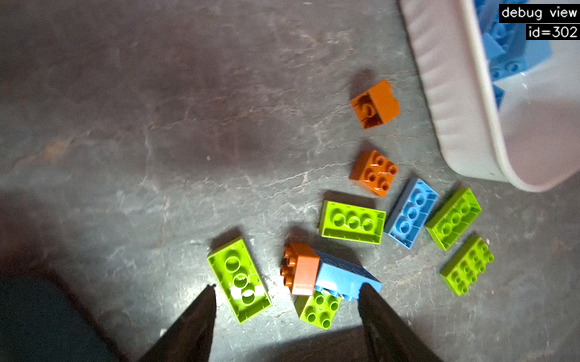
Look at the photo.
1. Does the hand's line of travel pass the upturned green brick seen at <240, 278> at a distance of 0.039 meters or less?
no
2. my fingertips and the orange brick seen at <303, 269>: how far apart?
0.080 meters.
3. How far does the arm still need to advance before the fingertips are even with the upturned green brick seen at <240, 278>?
0.064 meters from the fingertips.
